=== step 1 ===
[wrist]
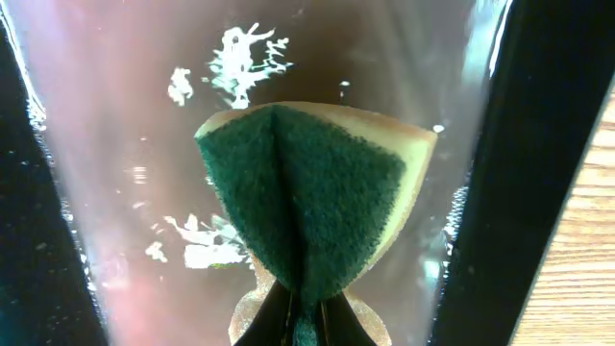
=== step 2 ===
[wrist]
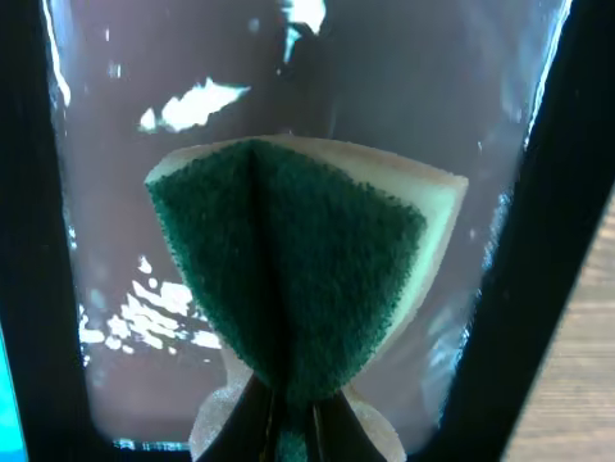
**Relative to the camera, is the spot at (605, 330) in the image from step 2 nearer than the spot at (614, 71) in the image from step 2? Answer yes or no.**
No

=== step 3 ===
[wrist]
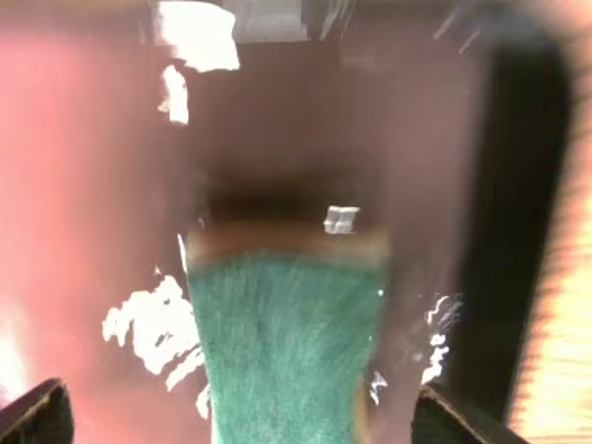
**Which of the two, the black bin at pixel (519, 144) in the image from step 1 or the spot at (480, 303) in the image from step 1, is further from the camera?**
spot at (480, 303) in the image from step 1

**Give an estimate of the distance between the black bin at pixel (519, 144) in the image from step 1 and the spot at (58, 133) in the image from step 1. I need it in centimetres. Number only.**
17.1

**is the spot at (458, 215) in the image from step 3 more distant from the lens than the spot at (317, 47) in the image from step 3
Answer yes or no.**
Yes

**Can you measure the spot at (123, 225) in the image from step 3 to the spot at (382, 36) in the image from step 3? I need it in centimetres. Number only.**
9.8

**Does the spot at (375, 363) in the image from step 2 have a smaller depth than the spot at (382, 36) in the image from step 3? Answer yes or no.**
No

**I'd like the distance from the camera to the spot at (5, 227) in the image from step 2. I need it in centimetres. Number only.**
12.6

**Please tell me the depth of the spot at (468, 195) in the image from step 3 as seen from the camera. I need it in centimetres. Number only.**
16.3

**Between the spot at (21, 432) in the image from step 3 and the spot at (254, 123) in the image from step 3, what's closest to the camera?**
spot at (21, 432) in the image from step 3

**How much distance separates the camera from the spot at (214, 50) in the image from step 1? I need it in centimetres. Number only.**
11.0

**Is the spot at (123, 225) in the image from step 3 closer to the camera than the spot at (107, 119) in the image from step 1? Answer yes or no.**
No

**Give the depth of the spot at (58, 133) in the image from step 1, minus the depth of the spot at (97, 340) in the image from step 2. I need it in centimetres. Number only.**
-5.8

